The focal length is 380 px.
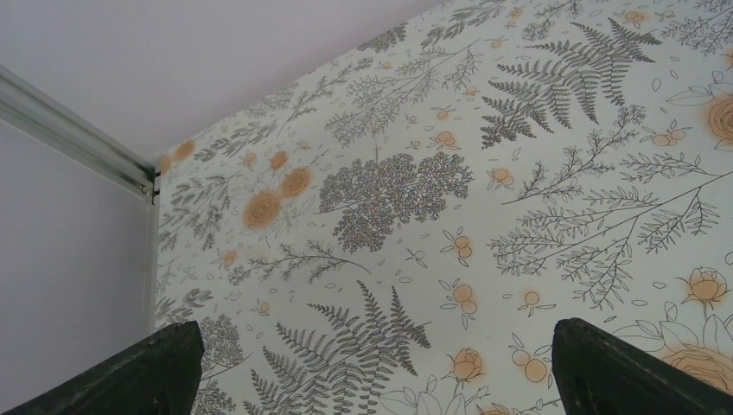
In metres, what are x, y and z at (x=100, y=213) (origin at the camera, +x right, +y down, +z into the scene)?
(-0.288, 0.007, 0.399)

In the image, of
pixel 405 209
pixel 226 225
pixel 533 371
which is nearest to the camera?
pixel 533 371

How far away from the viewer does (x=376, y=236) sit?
29.3 cm

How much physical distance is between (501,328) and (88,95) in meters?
0.452

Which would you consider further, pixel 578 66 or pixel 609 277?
pixel 578 66

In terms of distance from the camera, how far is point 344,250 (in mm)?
297

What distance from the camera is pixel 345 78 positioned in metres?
0.392

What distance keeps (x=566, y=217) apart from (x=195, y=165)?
36.6cm

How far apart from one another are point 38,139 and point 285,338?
0.326 meters

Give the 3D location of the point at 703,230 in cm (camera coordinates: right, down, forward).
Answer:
(19.7, 1.4, 21.7)

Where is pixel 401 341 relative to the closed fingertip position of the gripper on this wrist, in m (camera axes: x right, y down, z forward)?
(0.020, 0.056, 0.154)

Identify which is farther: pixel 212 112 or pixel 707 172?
pixel 212 112

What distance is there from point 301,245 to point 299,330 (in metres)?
0.069

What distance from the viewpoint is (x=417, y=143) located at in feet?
1.050

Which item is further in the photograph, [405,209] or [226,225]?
[226,225]

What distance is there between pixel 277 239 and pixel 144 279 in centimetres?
19.7

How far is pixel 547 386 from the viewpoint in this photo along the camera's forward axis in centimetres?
21.0

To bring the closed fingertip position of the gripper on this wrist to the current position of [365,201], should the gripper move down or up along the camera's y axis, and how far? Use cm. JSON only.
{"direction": "up", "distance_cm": 3.9}

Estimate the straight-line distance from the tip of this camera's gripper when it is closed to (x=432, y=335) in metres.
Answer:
0.162

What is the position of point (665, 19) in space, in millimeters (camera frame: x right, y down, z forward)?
(234, -147, 291)

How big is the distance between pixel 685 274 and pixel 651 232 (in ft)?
0.095

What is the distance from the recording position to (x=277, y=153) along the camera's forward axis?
0.375 meters

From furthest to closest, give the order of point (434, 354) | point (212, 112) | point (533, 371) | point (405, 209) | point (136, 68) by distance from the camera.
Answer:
1. point (212, 112)
2. point (136, 68)
3. point (405, 209)
4. point (434, 354)
5. point (533, 371)

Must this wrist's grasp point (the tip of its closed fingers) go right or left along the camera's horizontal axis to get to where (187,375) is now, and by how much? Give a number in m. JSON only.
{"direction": "left", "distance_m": 0.045}

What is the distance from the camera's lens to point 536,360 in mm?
217

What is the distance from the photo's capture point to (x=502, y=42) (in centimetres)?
33.9

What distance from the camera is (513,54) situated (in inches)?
12.91
